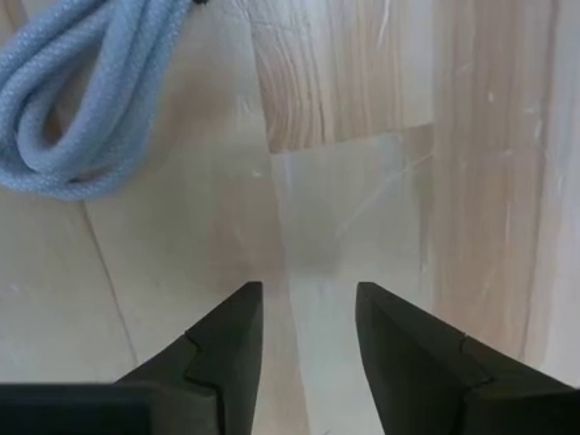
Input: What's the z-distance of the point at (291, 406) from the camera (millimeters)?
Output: 129 millimeters
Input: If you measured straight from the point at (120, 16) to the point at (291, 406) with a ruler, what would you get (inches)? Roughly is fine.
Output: 4 inches
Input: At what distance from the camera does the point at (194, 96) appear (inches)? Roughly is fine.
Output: 4 inches
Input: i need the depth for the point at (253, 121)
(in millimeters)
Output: 99 millimeters
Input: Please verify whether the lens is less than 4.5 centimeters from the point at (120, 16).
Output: nope
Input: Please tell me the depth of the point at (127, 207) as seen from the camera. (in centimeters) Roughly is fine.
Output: 10 centimeters
